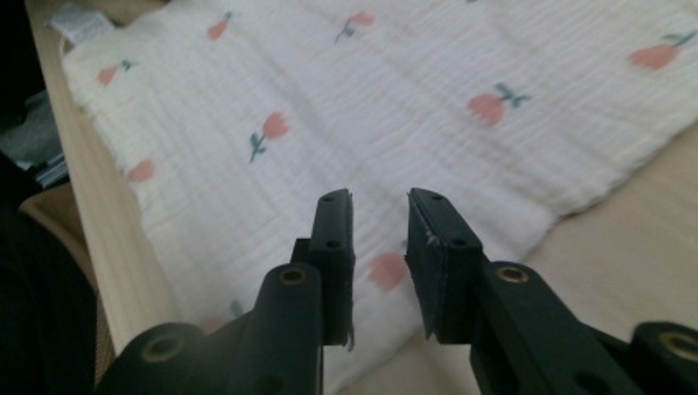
Between the spot at (137, 216) and the spot at (259, 38), the one lying at greater depth is the spot at (259, 38).
Measured from the camera, the spot at (414, 232) is 9 cm away.
The nearer to the camera, of the spot at (162, 203) and the spot at (604, 211), is the spot at (604, 211).
The camera sees the spot at (145, 171) at a depth of 18 cm.
The straight-line distance between the spot at (162, 203) and the spot at (604, 211) is 19 cm.
The distance of the spot at (351, 155) from the spot at (414, 232) is about 7 cm.
Measured from the camera, the spot at (351, 155) is 16 cm away.
